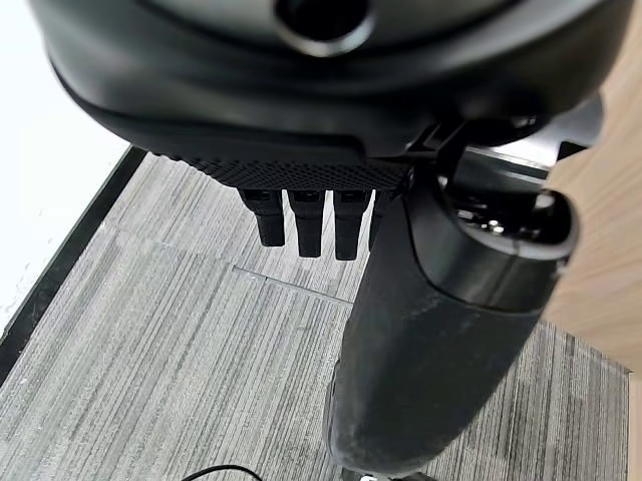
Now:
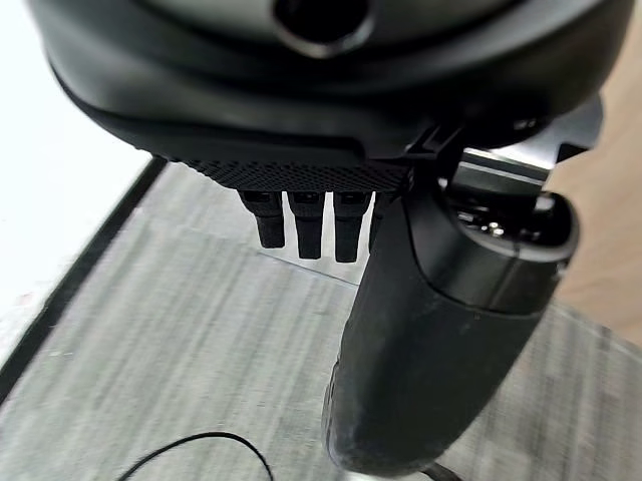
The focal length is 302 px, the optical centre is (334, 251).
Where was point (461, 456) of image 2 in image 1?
[444, 464]
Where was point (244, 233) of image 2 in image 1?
[220, 248]
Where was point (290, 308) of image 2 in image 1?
[272, 324]
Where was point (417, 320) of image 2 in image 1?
on the gripper
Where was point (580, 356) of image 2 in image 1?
[550, 361]
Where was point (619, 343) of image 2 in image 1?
[584, 348]
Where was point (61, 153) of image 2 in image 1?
[17, 169]
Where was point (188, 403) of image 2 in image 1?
[169, 427]
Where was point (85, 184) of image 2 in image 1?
[45, 200]
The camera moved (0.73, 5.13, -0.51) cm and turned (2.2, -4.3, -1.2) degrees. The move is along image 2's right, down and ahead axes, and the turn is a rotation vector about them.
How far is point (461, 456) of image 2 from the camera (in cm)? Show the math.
Match in image 1: (444, 464)
Lens distortion: small
Without the rotation = (444, 464) rotated by (-2.2, 4.3, 1.2) degrees = (469, 492)
Disparity in y = 492 - 456 = 36 px
Pixels from centre = 492 - 251 = 241 px
Depth = (focal length * move down - pixels from centre * move ahead) / disparity = (302 * 5.13 - 241 * (-0.51)) / 36 = (1549.26 - (-122.91)) / 36 = 1672.17 / 36 = 46.4 cm
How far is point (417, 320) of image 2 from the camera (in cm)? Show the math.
Match in image 1: it moves with the camera, so can't triangulate
Depth ≈ 6.3 cm
